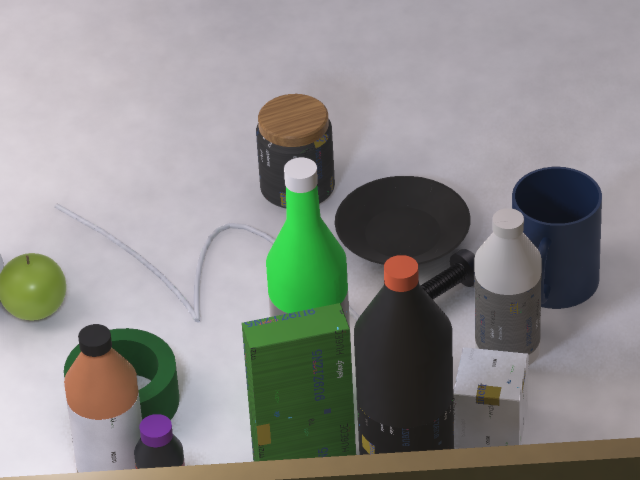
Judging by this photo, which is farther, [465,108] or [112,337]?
[465,108]

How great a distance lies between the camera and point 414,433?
2501mm

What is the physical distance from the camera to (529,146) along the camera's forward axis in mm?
3016

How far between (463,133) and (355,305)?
0.293 m

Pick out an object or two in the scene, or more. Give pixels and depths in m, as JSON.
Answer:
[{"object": "bottle", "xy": [158, 444], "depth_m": 2.569}, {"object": "plate", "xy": [402, 219], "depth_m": 2.931}]

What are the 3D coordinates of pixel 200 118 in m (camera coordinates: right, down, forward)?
(-0.132, -0.134, 3.076)

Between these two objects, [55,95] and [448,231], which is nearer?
[448,231]

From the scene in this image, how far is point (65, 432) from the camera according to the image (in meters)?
2.726

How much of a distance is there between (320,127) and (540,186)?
0.242 meters

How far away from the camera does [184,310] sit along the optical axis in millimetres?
2848

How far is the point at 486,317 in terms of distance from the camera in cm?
272.5

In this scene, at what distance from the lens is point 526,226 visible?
9.083 feet

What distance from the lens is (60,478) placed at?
82.27 inches

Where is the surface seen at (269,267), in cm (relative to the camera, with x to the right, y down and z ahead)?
(-4.7, 2.6, 261.0)

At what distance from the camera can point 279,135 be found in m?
2.889

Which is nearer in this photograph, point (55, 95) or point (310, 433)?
point (310, 433)

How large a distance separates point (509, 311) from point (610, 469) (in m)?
0.629

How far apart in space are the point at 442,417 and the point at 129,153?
0.667 meters
